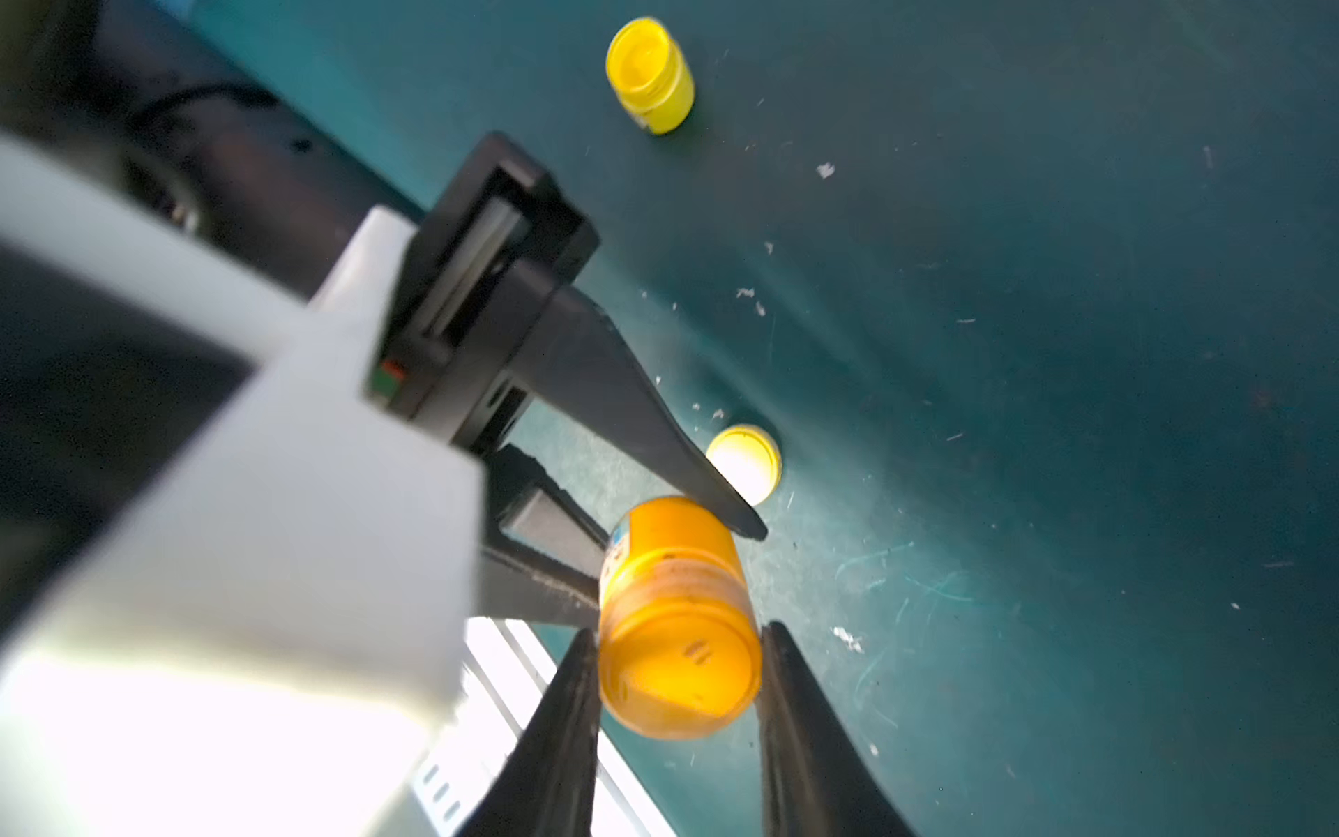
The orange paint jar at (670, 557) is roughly 3 cm across.
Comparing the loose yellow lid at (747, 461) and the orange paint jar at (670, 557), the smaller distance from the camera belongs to the orange paint jar.
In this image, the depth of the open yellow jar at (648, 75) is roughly 21 cm.
